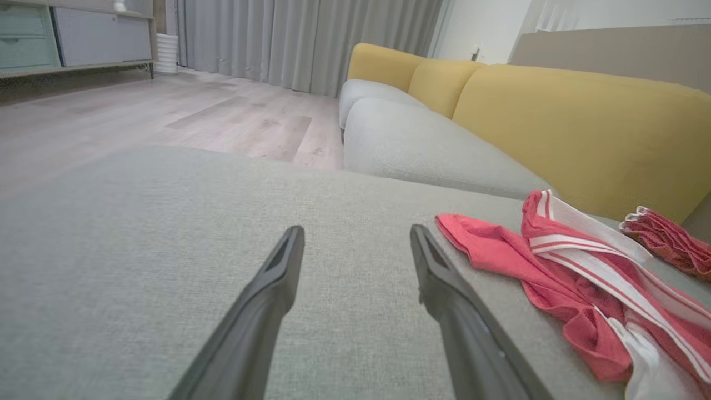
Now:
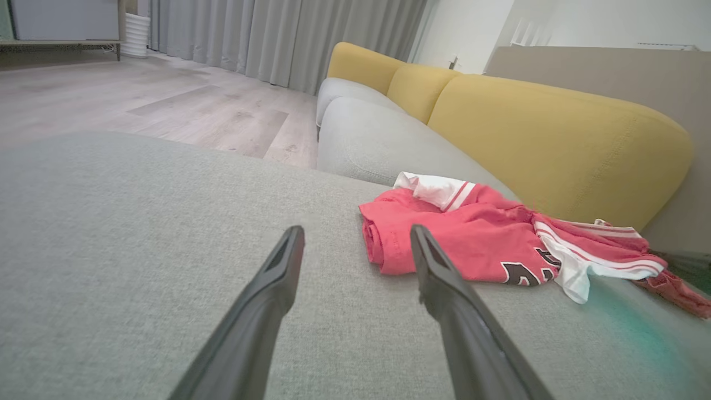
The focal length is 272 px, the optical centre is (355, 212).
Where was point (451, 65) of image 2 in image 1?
[473, 57]
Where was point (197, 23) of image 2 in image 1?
[221, 37]
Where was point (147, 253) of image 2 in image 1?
[219, 251]
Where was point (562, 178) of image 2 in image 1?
[599, 166]
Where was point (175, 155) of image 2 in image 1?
[225, 164]
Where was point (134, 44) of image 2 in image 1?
[165, 62]
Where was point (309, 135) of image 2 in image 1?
[333, 138]
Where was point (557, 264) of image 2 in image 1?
moved
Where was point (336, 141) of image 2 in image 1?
[363, 142]
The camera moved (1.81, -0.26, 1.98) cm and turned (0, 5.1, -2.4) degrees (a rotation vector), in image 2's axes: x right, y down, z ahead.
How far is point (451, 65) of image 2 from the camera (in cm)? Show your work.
Same point in image 1: (473, 57)
Lens distortion: small
With the camera's turn undone = (473, 57) rotated by (0, -5.1, 2.4) degrees = (451, 67)
Shift in y = 67 - 65 = 2 px, too small to triangulate
Depth ≈ 218.2 cm
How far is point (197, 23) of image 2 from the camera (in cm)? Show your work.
Same point in image 1: (221, 37)
Lens distortion: too large to triangulate
Depth ≈ 294.9 cm
